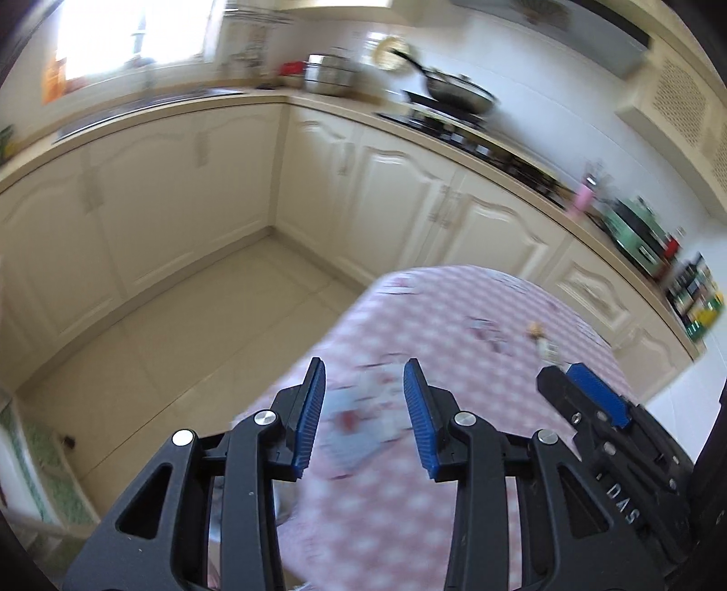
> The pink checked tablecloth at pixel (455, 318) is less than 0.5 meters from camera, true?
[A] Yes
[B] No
[A]
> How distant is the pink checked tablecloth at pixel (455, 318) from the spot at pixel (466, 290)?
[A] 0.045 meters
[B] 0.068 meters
[B]
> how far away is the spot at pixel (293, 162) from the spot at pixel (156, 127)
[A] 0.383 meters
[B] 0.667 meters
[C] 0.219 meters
[B]
